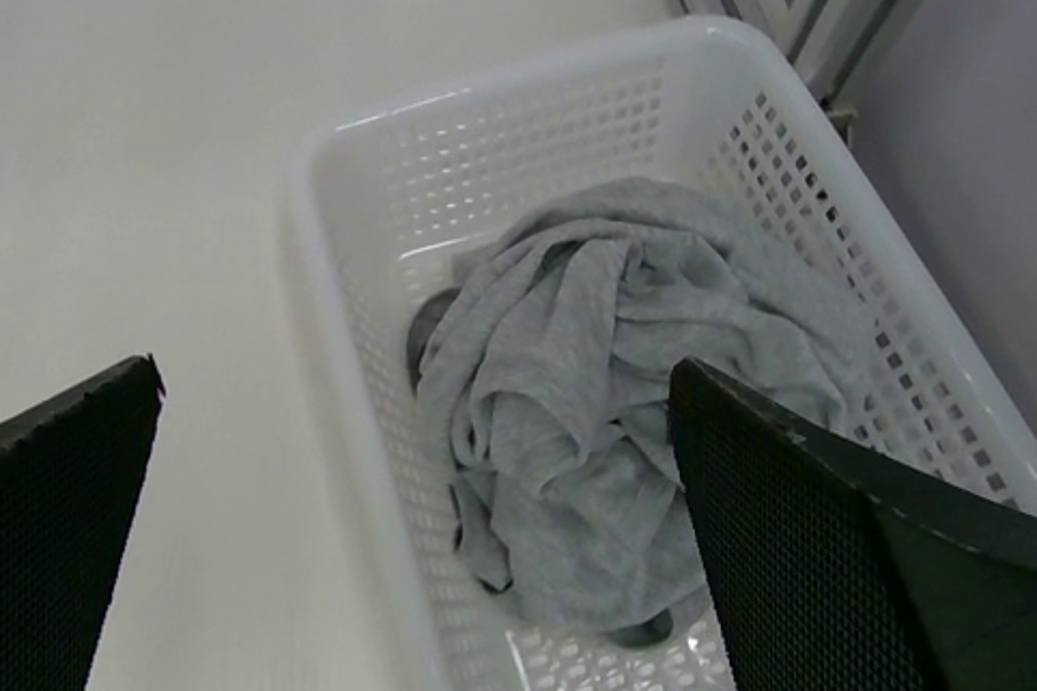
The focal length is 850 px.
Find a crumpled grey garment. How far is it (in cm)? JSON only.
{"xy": [622, 395], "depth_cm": 34.4}
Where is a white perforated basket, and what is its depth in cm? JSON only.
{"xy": [353, 375], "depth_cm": 36.5}
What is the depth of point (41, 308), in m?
0.505
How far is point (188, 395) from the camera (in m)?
0.477
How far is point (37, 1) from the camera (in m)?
0.618
